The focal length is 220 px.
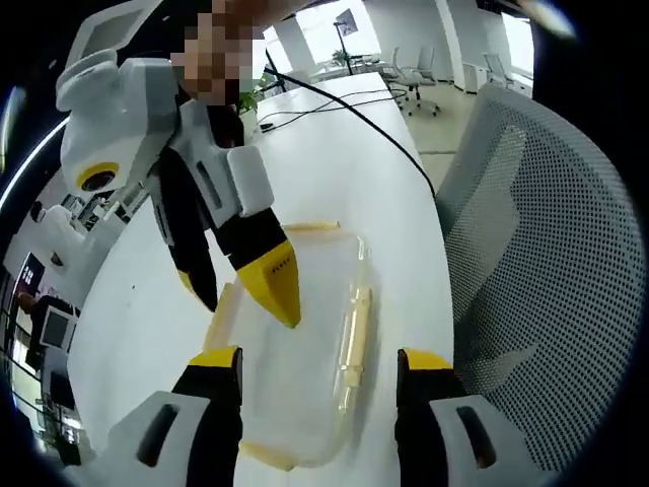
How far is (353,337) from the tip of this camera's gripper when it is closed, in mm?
68

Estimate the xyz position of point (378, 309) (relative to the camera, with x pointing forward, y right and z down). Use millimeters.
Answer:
(191, 53, 56)

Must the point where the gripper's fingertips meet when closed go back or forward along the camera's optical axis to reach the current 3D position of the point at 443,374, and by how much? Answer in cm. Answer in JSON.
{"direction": "back", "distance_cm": 5.2}

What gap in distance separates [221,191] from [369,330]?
0.163 m

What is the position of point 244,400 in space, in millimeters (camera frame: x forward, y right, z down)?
(164, -76, 147)

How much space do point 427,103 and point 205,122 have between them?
3.599m

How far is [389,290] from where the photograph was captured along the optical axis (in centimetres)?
19.9

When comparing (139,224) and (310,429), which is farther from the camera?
(139,224)

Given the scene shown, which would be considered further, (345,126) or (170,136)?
(345,126)

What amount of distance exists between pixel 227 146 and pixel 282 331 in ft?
0.584

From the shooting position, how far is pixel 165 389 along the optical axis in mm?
184

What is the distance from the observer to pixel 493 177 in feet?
0.510

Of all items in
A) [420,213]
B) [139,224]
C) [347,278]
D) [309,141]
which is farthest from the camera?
[139,224]

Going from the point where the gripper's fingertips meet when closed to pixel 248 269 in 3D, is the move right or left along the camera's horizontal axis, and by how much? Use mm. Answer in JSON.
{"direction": "left", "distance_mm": 34}

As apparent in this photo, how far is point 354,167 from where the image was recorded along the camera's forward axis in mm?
350

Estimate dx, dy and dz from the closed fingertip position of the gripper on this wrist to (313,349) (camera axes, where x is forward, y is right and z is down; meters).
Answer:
(0.060, -0.005, 0.041)

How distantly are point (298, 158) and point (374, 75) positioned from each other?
1.219 m

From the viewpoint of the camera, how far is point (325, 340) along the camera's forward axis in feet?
0.615

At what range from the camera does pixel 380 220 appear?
0.848ft

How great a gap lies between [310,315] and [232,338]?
0.095 metres

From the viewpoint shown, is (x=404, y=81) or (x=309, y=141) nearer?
(x=309, y=141)

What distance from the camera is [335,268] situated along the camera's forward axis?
235 millimetres

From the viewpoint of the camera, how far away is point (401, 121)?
441mm

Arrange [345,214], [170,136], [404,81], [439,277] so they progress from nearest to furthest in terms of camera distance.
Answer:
1. [170,136]
2. [439,277]
3. [345,214]
4. [404,81]

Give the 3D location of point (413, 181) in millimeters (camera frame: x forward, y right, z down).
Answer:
(288, 136, -103)

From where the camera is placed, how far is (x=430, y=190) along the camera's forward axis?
0.268m

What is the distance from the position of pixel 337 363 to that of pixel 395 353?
52mm
